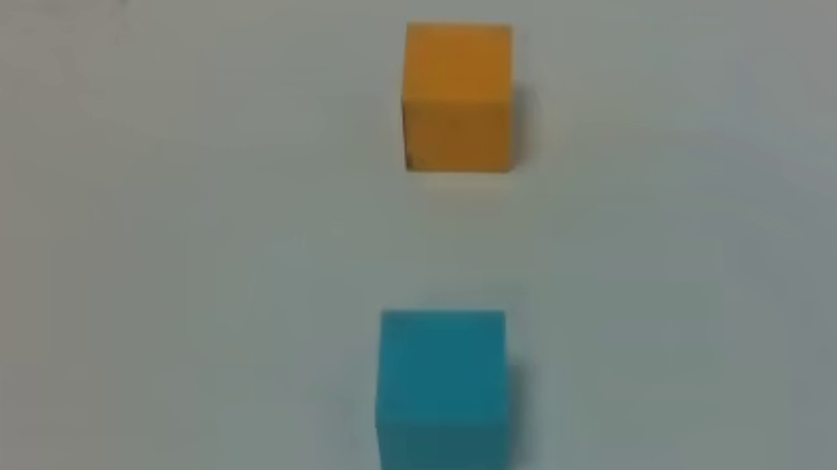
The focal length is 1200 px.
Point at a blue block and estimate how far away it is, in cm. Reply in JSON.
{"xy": [441, 361], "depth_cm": 38.1}
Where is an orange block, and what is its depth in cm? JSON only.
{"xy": [459, 66], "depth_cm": 46.2}
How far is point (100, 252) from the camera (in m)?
0.461
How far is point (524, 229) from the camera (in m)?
0.472
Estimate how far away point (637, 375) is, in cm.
43.1
